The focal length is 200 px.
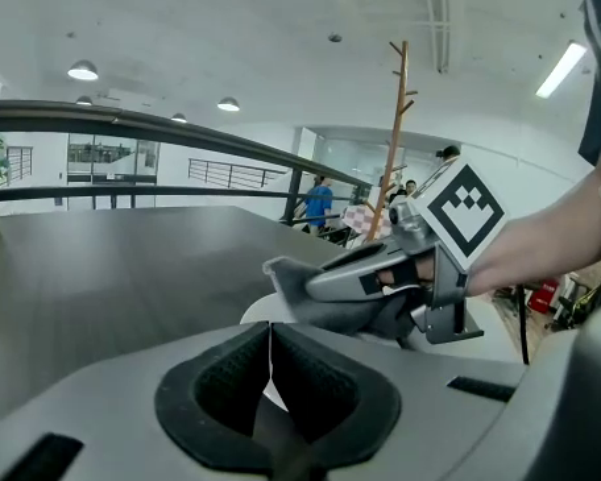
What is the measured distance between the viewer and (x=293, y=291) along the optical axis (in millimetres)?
211

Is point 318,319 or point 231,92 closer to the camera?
point 318,319

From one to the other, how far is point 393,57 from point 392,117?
1.216m

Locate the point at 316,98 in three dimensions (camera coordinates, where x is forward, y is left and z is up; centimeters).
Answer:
(384.6, -44.9, 314.7)

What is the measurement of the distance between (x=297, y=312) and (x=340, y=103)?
4.615m

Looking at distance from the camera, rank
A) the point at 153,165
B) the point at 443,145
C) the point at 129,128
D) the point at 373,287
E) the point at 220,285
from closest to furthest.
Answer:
the point at 373,287, the point at 220,285, the point at 129,128, the point at 443,145, the point at 153,165

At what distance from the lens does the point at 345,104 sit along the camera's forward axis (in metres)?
3.621

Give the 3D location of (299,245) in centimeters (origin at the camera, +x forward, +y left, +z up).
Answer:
(47.3, 0.1, -1.3)

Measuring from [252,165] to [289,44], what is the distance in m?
3.284

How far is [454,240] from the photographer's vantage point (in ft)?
0.451

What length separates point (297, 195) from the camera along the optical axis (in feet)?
4.097

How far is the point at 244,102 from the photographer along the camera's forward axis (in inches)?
183.40

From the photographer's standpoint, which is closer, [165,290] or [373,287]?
[373,287]

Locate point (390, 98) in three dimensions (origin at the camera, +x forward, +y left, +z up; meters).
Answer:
(3.171, -1.803, 2.649)

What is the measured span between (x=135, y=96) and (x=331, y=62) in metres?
5.366

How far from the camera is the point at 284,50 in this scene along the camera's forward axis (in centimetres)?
308.8

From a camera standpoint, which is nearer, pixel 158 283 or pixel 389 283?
pixel 389 283

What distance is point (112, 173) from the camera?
4.939 metres

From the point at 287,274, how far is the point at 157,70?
6.436 m

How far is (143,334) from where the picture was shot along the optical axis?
136 mm

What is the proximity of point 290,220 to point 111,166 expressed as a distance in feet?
25.229

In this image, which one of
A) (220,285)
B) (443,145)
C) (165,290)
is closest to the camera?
(165,290)

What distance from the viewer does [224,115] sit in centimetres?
507.0
